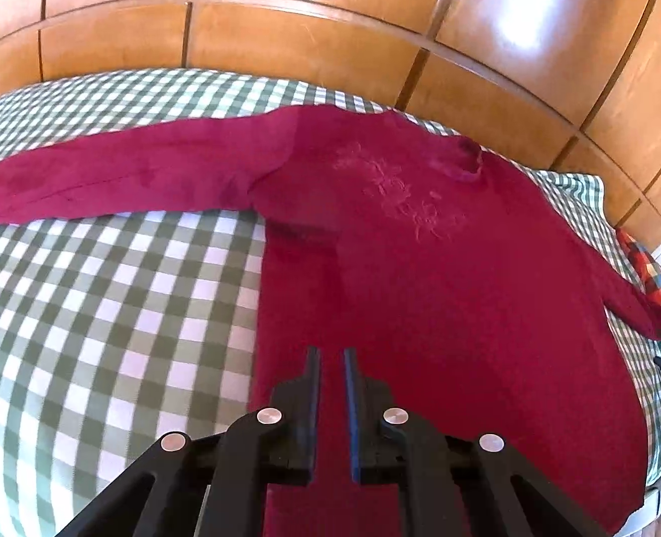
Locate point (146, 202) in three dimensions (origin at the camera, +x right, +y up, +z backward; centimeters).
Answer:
(-14.3, 5.2, -20.5)

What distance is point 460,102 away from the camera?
1.549 ft

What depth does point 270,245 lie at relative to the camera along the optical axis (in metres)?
0.203

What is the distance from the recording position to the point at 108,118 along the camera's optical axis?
276 mm

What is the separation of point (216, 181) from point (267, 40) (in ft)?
1.254

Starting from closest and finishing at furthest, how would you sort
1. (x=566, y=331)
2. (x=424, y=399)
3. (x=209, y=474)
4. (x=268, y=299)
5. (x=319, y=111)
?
(x=209, y=474) < (x=424, y=399) < (x=268, y=299) < (x=566, y=331) < (x=319, y=111)

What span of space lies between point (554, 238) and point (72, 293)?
1.512 feet

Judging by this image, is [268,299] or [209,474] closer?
[209,474]

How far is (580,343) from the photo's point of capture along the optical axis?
205 mm

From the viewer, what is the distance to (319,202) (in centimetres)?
22.5

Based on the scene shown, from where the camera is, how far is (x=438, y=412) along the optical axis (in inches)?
5.77

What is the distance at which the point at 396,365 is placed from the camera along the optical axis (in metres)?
0.159

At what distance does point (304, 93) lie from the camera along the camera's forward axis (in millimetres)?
404

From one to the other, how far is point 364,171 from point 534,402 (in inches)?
8.87

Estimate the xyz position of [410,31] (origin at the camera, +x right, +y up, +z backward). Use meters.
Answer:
(0.129, 0.393, -0.387)

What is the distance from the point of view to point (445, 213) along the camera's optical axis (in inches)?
9.97

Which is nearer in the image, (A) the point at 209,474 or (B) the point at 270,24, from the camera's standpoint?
(A) the point at 209,474

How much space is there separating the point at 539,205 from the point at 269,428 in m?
0.396

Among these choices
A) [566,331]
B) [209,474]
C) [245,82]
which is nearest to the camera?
[209,474]

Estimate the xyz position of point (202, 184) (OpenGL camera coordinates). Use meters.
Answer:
(-0.097, 0.065, -0.216)

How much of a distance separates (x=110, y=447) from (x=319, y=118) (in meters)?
0.323

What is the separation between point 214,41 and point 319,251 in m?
0.492
